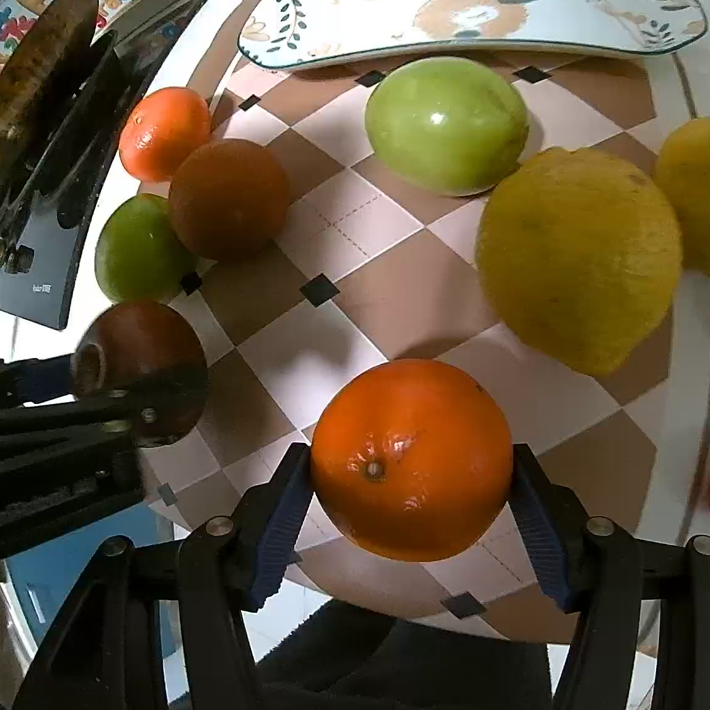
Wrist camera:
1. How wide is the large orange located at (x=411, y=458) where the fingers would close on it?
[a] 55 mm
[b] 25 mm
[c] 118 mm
a
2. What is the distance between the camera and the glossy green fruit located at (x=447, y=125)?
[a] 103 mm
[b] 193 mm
a
